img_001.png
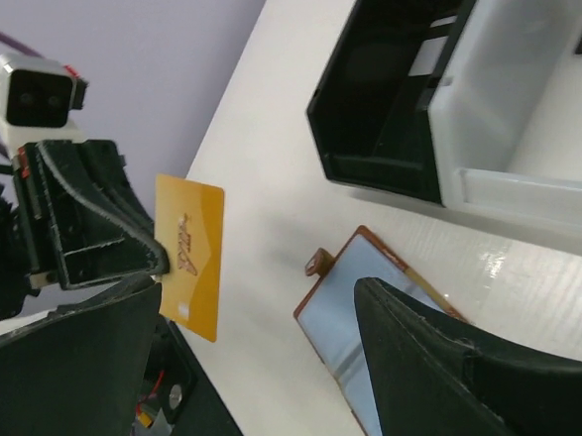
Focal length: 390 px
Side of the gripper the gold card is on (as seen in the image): left
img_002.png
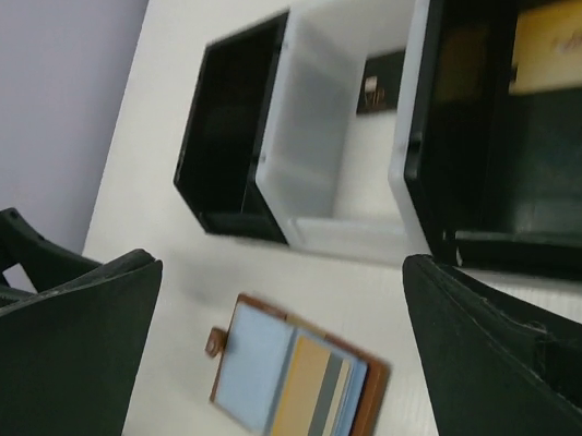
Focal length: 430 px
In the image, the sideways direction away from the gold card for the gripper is left.
